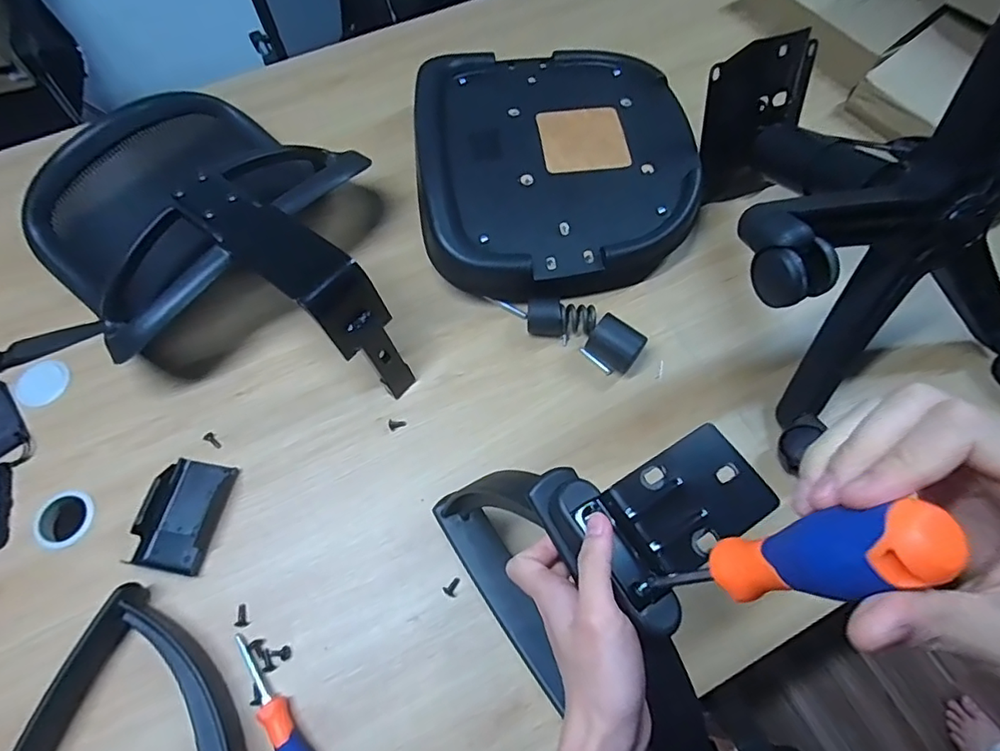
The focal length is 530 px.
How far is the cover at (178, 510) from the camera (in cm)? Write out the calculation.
Endpoints: (200, 461), (157, 569)
Actual size ~ 13.6 cm
Size in the image = sqrt((200 - 157)**2 + (569 - 461)**2) = 116 px
Distance from the camera = focal length * actual size / size in the image = 530 * 13.6 / 116 = 62.1 cm
